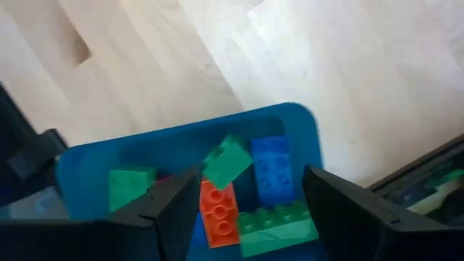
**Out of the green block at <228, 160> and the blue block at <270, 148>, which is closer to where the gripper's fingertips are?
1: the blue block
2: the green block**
2: the green block

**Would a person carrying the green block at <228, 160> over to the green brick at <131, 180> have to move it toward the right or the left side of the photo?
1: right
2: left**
2: left

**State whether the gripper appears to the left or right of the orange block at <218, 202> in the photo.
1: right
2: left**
1: right

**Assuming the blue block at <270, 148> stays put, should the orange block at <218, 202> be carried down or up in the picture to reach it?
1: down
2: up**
2: up

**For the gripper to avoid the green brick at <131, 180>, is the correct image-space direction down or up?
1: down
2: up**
2: up

